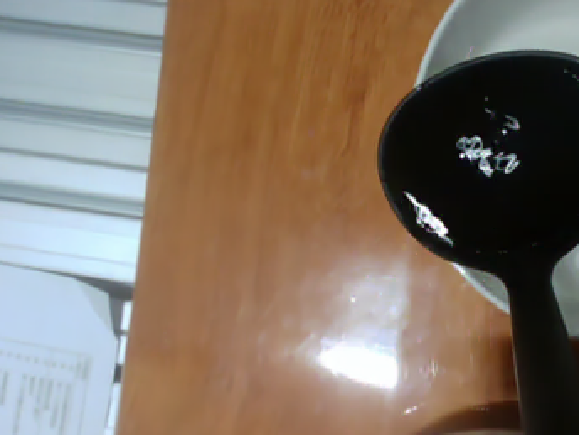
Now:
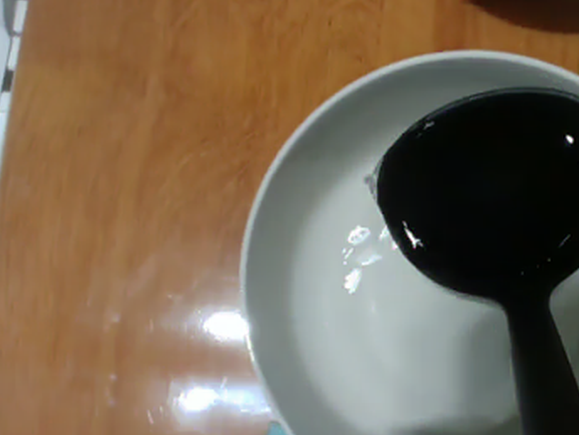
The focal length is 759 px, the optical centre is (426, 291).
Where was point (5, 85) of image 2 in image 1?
[117, 378]
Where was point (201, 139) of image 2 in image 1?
[276, 425]
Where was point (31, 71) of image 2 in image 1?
[137, 367]
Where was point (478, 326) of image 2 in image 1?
out of view
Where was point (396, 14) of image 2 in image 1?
[448, 308]
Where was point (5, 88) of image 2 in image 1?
[117, 380]
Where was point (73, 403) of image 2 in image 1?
out of view
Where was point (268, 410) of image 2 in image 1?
out of view
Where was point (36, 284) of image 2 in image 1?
out of view
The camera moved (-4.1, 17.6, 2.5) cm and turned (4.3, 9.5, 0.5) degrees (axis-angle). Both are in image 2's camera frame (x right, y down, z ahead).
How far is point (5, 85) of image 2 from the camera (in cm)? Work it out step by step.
In image 1: (117, 378)
Lens distortion: small
With the camera's turn undone = (117, 378) rotated by (-4.3, -9.5, -0.5) degrees = (-46, 450)
Disparity in y = 450 − 85 = 365 px
Pixels from centre = 450 − 291 = 159 px
Depth = (focal length × move down − pixels from centre × move ahead) / disparity = (759 × 17.6 − 159 × 2.5) / 365 = (13358.4 − 397.5) / 365 = 12960.9 / 365 = 35.5 cm
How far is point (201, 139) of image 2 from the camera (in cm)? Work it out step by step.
In image 1: (276, 425)
Lens distortion: small
With the camera's turn undone = (276, 425) rotated by (-4.3, -9.5, -0.5) degrees = (137, 495)
Disparity in y = 495 − 139 = 356 px
Pixels from centre = 495 − 291 = 204 px
Depth = (focal length × move down − pixels from centre × move ahead) / disparity = (759 × 17.6 − 204 × 2.5) / 356 = (13358.4 − 510) / 356 = 12848.4 / 356 = 36.1 cm
